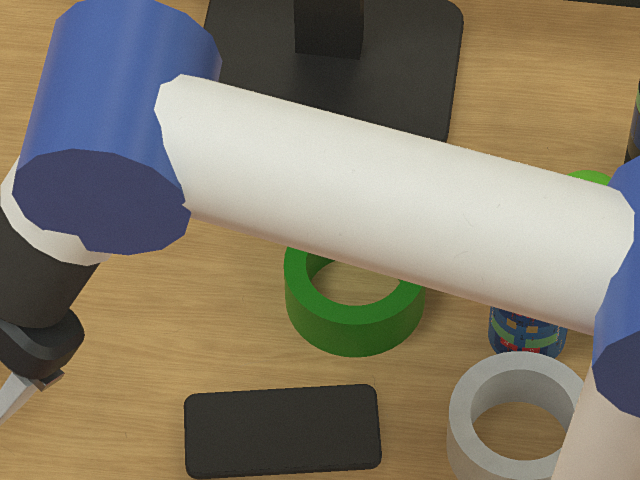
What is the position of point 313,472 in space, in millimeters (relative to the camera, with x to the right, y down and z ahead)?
(-5, 172, 1522)

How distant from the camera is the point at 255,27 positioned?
175.3 centimetres

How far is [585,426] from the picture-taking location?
1063mm

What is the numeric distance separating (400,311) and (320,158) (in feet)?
1.81

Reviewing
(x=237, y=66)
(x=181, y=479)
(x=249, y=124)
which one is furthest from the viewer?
(x=237, y=66)

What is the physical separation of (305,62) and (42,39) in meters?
0.23

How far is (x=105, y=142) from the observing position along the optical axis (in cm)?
101.7

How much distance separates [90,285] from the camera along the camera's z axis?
1.62 m

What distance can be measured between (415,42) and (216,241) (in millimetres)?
256

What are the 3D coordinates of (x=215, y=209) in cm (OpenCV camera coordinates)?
(-5.3, -1.5, 103.4)

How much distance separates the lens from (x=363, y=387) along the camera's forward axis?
155.5 cm

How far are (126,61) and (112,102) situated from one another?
2.7 centimetres

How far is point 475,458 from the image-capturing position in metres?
1.48

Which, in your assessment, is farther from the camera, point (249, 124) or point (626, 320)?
point (249, 124)

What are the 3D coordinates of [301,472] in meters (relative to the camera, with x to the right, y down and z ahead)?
(-0.014, 0.172, 1.520)

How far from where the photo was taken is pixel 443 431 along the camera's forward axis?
1.54 m

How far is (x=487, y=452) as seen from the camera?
1.48 metres

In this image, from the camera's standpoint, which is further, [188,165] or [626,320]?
[188,165]

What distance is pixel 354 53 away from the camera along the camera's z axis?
1725 millimetres

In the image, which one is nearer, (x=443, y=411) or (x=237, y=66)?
(x=443, y=411)

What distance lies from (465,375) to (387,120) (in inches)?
10.78

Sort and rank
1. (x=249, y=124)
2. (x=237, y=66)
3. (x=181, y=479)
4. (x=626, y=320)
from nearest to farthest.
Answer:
(x=626, y=320) → (x=249, y=124) → (x=181, y=479) → (x=237, y=66)

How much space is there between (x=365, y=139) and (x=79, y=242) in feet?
0.57
